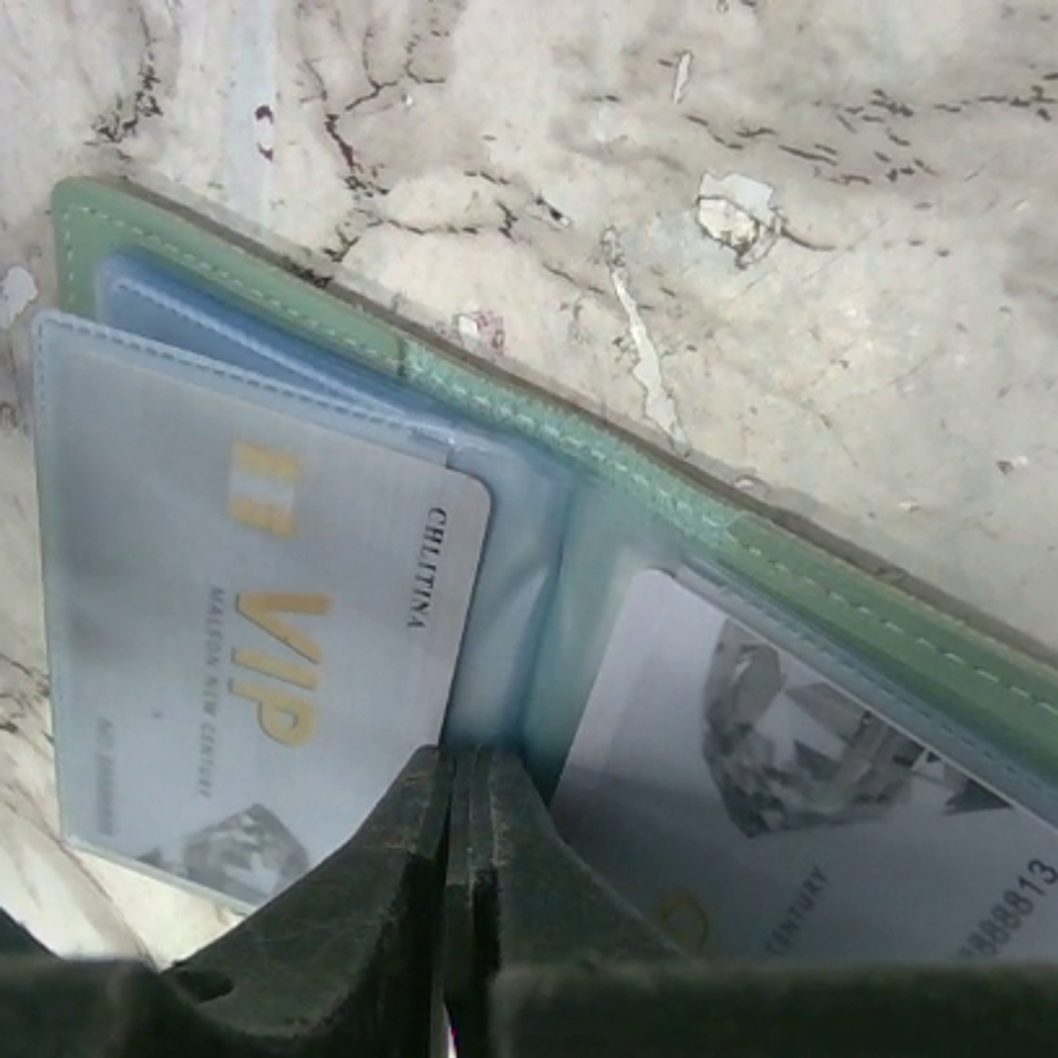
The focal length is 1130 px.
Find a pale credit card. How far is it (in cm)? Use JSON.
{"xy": [260, 543], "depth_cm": 14.1}
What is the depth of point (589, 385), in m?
0.12
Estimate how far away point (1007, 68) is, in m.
0.09
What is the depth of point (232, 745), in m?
0.16
